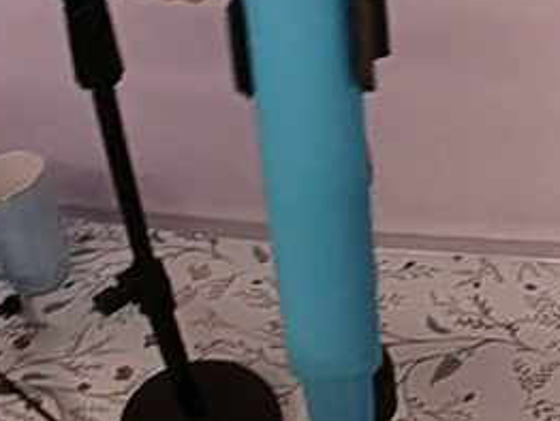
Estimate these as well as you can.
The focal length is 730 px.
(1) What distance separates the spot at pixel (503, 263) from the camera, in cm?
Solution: 59
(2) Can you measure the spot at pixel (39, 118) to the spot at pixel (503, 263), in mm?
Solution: 479
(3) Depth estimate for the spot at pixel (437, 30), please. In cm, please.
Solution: 54
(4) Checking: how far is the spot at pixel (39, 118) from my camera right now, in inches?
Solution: 29
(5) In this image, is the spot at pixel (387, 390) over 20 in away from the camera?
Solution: No
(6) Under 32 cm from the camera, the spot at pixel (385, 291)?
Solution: No
